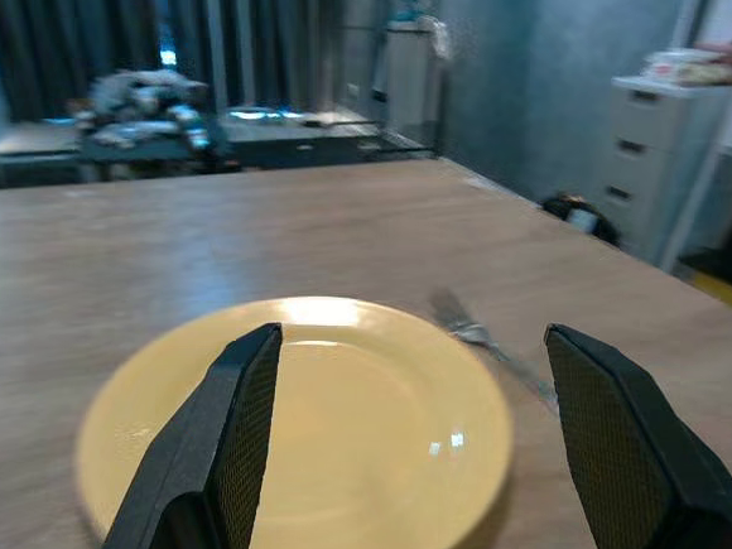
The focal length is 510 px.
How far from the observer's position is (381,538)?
199mm

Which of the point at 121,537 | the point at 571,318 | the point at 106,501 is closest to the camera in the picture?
the point at 121,537

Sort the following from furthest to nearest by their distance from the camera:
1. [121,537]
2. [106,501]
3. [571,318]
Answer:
[571,318] > [106,501] > [121,537]

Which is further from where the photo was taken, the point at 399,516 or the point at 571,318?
the point at 571,318

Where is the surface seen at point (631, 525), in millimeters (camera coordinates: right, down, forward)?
(38, 36, 74)

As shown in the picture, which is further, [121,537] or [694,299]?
[694,299]

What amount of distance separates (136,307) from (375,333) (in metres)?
0.181

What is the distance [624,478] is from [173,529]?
2.54 inches

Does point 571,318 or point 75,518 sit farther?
point 571,318

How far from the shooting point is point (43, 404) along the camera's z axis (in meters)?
0.279

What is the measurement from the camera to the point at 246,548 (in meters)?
0.082

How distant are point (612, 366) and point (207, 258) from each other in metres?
0.414

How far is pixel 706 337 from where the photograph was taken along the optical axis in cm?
36.6

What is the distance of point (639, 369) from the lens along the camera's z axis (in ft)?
0.280

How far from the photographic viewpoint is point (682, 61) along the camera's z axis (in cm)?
141.3

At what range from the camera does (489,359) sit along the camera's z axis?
12.84 inches

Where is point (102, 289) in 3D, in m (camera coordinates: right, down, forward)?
(-0.208, 0.012, 0.399)

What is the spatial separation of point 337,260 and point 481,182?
343mm

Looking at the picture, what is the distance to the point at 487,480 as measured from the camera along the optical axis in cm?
22.5

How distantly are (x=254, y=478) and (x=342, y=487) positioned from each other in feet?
0.503

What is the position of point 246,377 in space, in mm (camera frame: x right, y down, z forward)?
(-20, 17, 84)

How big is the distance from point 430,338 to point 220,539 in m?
0.264

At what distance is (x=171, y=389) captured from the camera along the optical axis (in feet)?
0.905
